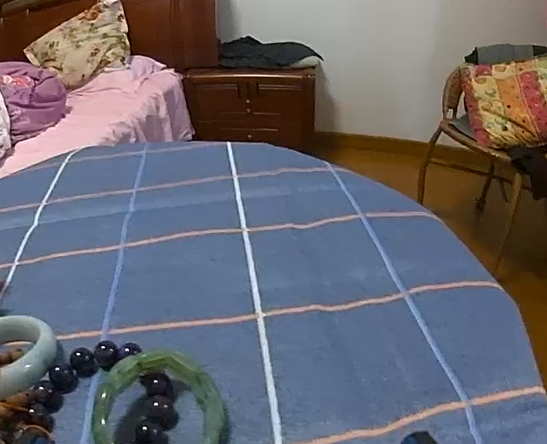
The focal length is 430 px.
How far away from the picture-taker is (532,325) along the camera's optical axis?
3.565 ft

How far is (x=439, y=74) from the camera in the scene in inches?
75.27

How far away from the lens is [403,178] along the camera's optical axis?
1.851 metres

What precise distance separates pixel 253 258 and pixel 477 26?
2068mm

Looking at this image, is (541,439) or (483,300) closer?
(541,439)

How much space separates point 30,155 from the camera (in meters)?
0.950

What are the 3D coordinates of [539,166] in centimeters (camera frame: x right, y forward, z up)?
(73.8, 101.2, 19.4)

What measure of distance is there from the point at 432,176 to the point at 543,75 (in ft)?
2.683

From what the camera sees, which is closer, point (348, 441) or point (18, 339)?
point (348, 441)

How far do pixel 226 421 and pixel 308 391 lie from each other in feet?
0.139

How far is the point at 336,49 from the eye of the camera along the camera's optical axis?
6.279 ft

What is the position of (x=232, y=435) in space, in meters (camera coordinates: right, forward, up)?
(-0.017, 0.170, -0.094)

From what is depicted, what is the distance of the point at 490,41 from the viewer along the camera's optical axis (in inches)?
70.21

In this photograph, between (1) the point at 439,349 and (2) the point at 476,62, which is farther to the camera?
(2) the point at 476,62

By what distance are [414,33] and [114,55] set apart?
4.400ft

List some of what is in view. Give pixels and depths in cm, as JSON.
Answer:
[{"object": "pink-sheeted bed", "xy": [126, 109], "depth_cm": 125.9}, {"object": "round blue-checked cloth-covered desk", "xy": [305, 288], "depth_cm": 25.8}]

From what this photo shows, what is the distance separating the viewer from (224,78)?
1641mm

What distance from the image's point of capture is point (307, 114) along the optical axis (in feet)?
5.504
